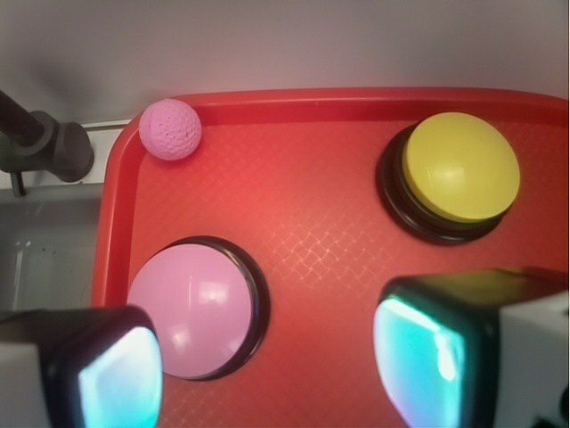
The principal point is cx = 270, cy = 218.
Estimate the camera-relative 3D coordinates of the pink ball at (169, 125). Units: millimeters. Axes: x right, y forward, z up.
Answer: (-62, 178, 57)
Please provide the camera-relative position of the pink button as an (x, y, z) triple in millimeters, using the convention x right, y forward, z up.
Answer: (-40, 155, -39)
